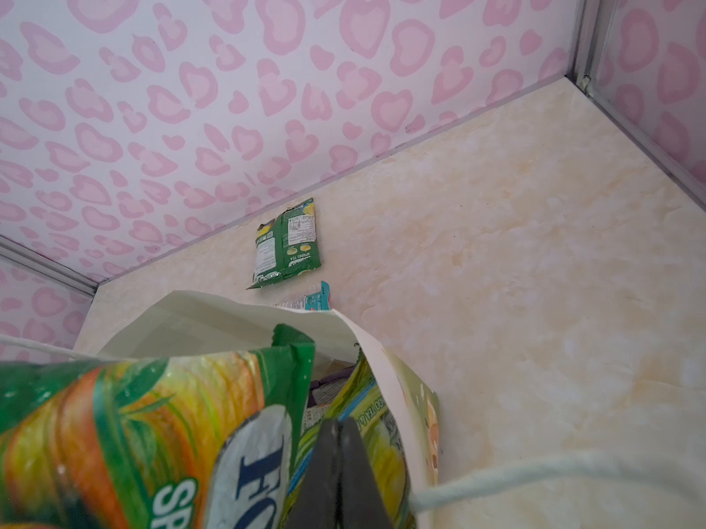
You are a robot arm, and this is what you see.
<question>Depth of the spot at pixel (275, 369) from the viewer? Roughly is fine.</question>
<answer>about 10 cm</answer>
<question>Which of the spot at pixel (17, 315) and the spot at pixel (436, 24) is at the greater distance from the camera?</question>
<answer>the spot at pixel (17, 315)</answer>
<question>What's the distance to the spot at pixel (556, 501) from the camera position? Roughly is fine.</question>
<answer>about 26 cm</answer>
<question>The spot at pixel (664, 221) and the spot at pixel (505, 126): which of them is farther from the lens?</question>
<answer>the spot at pixel (505, 126)</answer>
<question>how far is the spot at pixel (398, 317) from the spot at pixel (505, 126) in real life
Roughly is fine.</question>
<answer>about 34 cm</answer>
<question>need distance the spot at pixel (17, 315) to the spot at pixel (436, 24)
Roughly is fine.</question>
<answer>about 103 cm</answer>
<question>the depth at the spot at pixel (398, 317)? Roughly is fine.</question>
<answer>about 40 cm</answer>
